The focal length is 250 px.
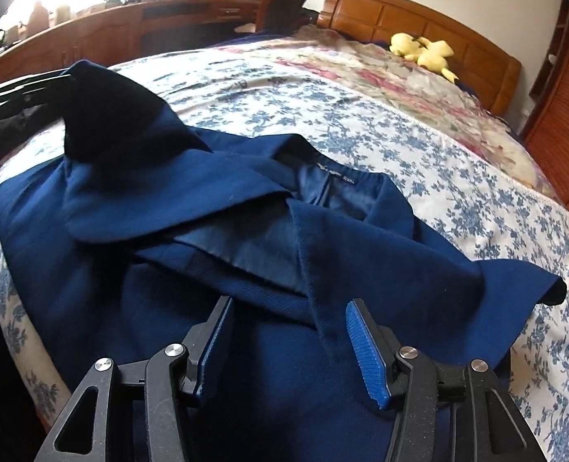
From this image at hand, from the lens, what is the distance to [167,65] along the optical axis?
546mm

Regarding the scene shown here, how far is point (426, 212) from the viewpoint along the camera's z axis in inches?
11.37

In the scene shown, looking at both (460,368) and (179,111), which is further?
(179,111)

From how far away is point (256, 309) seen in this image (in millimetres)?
126

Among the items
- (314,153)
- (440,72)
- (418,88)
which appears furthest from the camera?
(440,72)

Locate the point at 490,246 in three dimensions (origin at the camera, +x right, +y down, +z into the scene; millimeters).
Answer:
(289, 19, 269)

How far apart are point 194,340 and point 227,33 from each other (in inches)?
73.20

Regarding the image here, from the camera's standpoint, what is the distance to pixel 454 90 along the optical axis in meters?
1.017

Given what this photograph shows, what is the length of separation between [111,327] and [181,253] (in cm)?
5.7

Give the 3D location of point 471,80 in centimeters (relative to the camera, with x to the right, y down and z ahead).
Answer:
(122.3, -101.2, 110.4)

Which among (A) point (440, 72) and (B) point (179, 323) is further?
(A) point (440, 72)

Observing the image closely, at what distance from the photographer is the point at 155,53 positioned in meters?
0.980

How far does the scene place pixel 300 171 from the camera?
0.922 feet

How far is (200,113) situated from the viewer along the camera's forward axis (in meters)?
0.362

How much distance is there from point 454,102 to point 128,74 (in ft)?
4.478

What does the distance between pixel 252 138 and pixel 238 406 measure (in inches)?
11.09

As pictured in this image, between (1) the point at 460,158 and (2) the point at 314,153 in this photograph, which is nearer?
(2) the point at 314,153

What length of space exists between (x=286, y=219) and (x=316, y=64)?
81.5 centimetres

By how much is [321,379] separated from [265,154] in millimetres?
235

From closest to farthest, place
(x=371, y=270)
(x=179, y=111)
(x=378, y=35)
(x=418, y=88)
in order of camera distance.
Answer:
(x=371, y=270) < (x=179, y=111) < (x=418, y=88) < (x=378, y=35)

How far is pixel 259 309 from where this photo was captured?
126 mm

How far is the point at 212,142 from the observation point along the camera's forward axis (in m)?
0.275

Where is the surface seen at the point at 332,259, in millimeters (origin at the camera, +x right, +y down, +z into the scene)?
(28, 16, 144)
